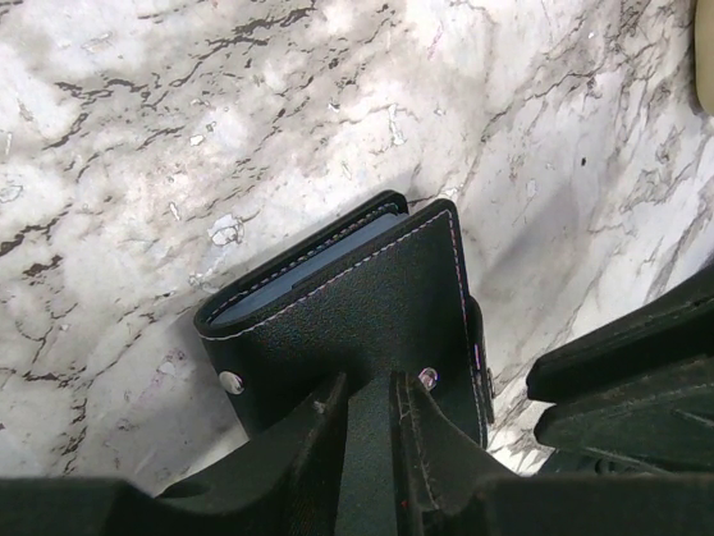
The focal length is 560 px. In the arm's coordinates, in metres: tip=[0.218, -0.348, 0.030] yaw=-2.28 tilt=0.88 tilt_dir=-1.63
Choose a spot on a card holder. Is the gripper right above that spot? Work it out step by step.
Card holder: at (375, 314)
Where the gripper would land: (356, 377)
Offset right in the image ≈ 0.008 m
Offset up in the image ≈ 0.017 m
Image right, in the arm's axes = (cos(yaw), sin(yaw)) = (cos(-2.28), sin(-2.28)) = (-0.651, -0.759)
Image up, in the arm's axes = (-sin(yaw), cos(yaw)) = (0.759, -0.651)
Move = offset right × image right + offset up × image up = 0.008 × (-0.651, -0.759) + 0.017 × (0.759, -0.651) = (0.008, -0.017) m
Goal = tip + move = (0.218, -0.348) + (0.008, -0.017) = (0.226, -0.365) m
Distance to move = √(0.008² + (-0.017)²) = 0.019 m
Lined up (within 0.02 m)? 0.019 < 0.02, so yes
